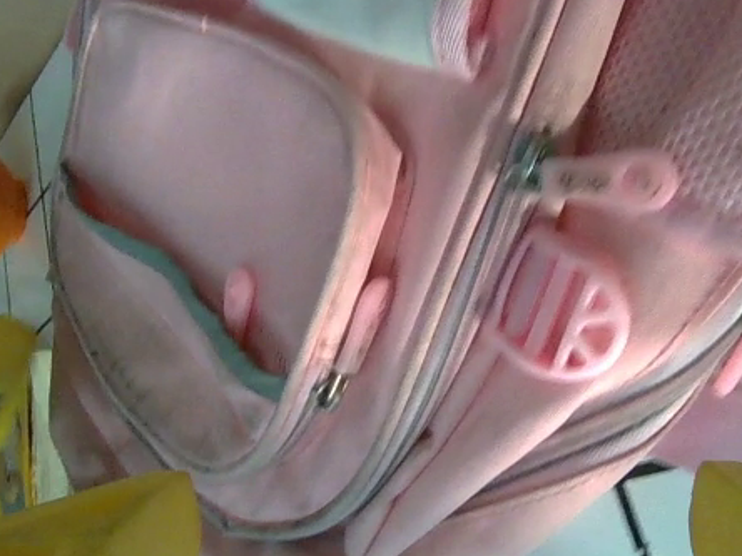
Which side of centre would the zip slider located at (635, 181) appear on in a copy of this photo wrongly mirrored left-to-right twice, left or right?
right
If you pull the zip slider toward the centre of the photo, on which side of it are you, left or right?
left
